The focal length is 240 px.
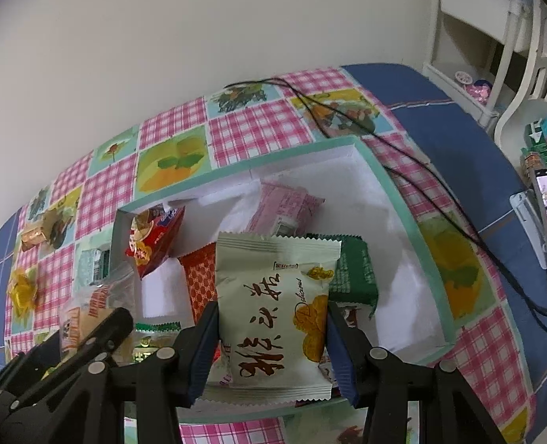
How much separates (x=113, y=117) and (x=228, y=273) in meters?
0.429

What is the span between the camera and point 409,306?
0.577ft

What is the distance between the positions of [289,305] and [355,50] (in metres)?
0.494

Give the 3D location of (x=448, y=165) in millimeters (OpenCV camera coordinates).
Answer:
(222, -77, 247)

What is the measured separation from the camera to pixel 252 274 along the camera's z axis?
114 mm

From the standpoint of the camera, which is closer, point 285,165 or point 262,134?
point 285,165

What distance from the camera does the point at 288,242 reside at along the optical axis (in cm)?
12.2

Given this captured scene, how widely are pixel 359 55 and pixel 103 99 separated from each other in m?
0.493

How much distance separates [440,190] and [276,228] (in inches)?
7.76

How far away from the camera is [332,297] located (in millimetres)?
145

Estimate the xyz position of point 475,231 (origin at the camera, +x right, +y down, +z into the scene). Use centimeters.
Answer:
(22.0, 0.5, 19.8)

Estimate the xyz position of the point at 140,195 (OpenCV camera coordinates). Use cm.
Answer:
(-17.4, -3.7, 28.5)

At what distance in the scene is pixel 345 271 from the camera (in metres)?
0.157

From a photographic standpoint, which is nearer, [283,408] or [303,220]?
[283,408]

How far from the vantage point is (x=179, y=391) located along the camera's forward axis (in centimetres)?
5.6

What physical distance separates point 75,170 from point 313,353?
0.515 metres

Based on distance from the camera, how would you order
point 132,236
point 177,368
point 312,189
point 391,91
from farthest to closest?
1. point 391,91
2. point 312,189
3. point 132,236
4. point 177,368

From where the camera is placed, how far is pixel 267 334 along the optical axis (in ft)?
0.322

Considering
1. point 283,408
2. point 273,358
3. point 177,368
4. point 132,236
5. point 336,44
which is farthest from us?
point 336,44

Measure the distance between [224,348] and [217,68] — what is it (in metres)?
0.424

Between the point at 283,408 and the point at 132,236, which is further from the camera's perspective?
the point at 132,236

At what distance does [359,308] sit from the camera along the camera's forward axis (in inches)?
6.37

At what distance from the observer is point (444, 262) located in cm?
19.1
